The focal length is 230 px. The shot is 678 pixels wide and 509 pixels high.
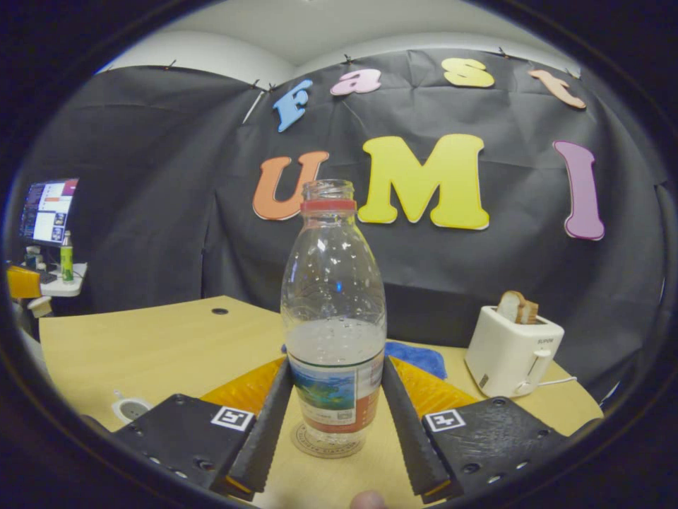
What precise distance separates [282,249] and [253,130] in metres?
0.858

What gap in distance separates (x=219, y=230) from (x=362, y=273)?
100.5cm

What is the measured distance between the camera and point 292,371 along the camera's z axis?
117 millimetres

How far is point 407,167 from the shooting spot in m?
0.573

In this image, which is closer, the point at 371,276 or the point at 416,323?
the point at 371,276

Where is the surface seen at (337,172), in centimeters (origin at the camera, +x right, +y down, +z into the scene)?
(-0.6, -30.5, 69.6)

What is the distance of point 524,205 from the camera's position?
1.293 ft

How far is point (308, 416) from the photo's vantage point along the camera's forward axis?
11.7 centimetres

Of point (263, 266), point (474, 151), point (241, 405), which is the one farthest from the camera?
point (263, 266)

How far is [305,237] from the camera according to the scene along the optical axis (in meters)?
0.113

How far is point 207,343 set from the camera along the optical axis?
40.8 centimetres

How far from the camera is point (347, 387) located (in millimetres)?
103

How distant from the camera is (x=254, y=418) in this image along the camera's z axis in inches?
2.42

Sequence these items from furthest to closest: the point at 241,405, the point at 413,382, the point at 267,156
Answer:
the point at 267,156 → the point at 413,382 → the point at 241,405

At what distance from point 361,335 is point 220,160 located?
4.167 feet

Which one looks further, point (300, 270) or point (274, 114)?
point (274, 114)

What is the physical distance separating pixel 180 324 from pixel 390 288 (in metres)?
0.573

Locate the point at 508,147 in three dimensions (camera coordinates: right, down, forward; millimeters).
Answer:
(453, -332, 414)

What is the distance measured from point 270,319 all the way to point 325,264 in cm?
60.2

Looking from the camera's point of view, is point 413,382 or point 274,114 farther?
point 274,114

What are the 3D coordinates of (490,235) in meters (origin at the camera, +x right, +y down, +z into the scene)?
(0.354, -0.054, 0.444)

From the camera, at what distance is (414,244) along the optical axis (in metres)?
0.543

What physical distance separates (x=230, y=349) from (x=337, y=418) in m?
0.393
